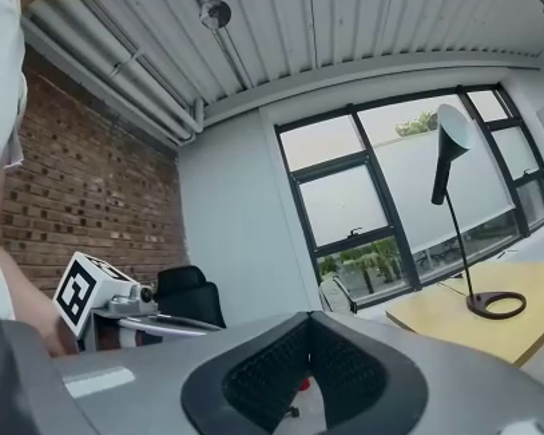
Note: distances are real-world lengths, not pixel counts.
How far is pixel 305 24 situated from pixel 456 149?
180.1 centimetres

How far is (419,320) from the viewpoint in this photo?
1.753ft

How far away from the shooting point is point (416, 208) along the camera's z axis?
1.776 meters

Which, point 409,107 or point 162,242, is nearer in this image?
point 162,242

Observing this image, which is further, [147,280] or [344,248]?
[344,248]

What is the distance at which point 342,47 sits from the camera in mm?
1584

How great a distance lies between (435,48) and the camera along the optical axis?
1.458 meters

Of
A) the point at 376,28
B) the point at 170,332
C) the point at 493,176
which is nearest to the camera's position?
the point at 170,332

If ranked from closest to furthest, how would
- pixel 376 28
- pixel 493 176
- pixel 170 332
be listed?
pixel 170 332, pixel 376 28, pixel 493 176

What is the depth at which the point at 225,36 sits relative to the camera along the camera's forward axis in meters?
1.349

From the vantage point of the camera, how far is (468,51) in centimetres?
135.0

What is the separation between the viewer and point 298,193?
2.104 meters

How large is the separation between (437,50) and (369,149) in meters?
1.657

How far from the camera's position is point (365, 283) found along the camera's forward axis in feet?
6.018

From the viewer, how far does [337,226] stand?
1967 millimetres

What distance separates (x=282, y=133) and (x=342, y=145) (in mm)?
730

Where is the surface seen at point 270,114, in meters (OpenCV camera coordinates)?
(-0.043, -1.120, 2.066)

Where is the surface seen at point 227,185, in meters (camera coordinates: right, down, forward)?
(-0.444, -0.317, 2.014)

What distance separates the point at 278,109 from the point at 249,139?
470 millimetres

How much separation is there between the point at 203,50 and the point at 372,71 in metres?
1.693

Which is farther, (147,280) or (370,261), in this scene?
(370,261)

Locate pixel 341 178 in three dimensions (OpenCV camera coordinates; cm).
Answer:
(73.1, -41.6, 202.4)

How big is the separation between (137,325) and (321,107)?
2468 millimetres
